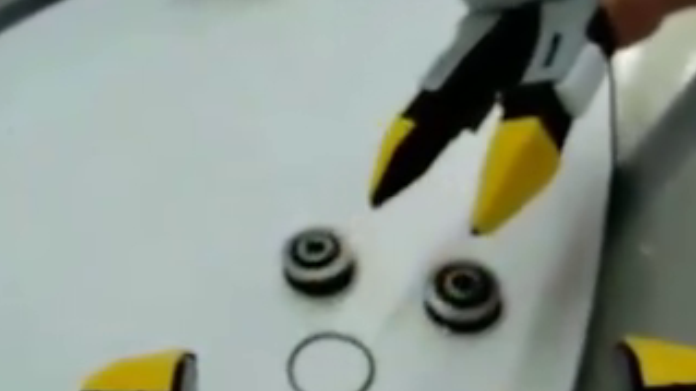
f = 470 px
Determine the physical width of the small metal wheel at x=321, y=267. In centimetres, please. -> Somewhere near 4.1 centimetres.
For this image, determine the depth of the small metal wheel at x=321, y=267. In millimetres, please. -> I'd say 251 millimetres.
